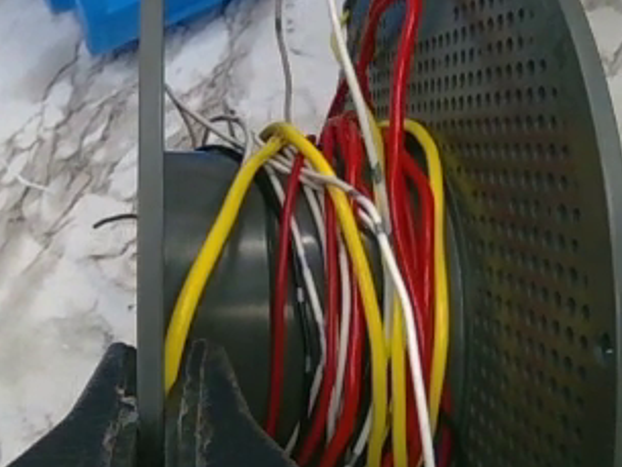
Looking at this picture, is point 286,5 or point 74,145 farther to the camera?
point 286,5

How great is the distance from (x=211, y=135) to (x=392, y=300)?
0.369 metres

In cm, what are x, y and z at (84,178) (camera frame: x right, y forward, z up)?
(-12.9, 49.2, 3.1)

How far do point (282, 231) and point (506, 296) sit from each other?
0.043 meters

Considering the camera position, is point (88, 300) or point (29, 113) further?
point (29, 113)

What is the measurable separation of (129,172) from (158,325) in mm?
395

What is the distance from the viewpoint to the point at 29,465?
0.291 ft

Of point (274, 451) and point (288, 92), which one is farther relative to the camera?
point (288, 92)

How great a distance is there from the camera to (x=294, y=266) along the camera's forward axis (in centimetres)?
17.1

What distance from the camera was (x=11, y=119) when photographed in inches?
19.81

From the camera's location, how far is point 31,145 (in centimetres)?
49.7

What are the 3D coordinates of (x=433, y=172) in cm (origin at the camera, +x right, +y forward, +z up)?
(2.2, 16.9, 1.1)

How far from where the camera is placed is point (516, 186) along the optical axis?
0.152 meters

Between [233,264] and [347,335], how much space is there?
2.5 cm

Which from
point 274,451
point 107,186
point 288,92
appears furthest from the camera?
point 288,92

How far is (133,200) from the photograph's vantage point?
489 mm

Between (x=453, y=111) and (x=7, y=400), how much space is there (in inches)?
13.01

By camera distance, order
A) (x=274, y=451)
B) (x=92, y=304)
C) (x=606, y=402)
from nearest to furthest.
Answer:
(x=274, y=451) → (x=606, y=402) → (x=92, y=304)

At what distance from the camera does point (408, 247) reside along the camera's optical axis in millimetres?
164

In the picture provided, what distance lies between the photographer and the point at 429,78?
18.4 cm

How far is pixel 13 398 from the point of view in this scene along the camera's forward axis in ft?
1.412

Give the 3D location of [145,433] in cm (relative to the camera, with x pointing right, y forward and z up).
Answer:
(-1.9, 10.1, -2.3)

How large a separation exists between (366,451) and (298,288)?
0.033m
